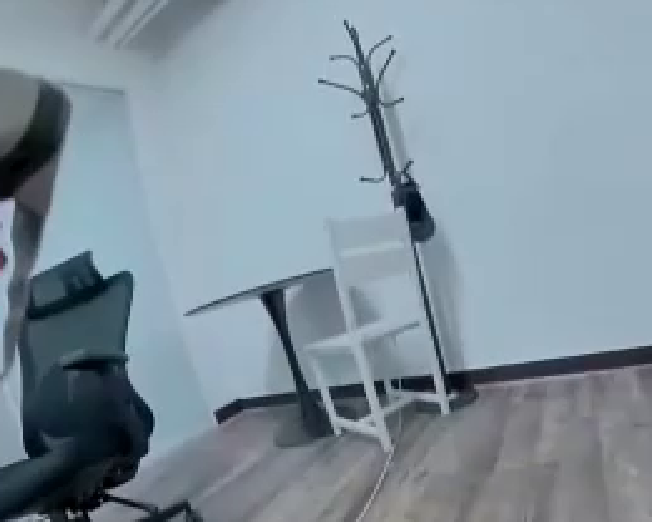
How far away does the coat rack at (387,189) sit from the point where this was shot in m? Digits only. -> 1.78
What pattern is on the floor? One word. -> Woodgrain
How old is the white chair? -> The photo can't tell me how old the chair is.
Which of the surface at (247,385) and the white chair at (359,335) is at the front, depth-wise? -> white chair at (359,335)
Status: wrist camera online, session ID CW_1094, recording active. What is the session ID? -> The session ID is CW_1094.
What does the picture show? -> A tilted view of a room corner with a white chair, a small pedestal table, a dark coat rack and a dark office chair on a wood-look floor.
